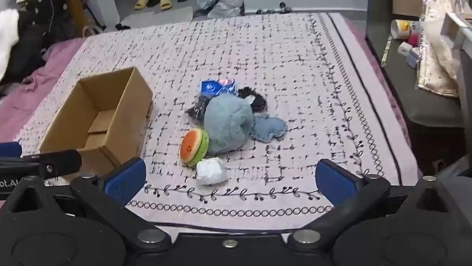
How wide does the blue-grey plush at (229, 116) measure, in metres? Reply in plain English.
Width-wise, the blue-grey plush at (229, 116) comes in at 0.08 m.

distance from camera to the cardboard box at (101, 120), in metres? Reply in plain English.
The cardboard box at (101, 120) lies at roughly 0.52 m from the camera.

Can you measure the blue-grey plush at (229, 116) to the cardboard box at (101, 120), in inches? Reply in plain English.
Measured point to point, the blue-grey plush at (229, 116) and the cardboard box at (101, 120) are 12 in apart.

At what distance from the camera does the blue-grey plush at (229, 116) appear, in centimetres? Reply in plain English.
The camera sees the blue-grey plush at (229, 116) at a depth of 40 cm.

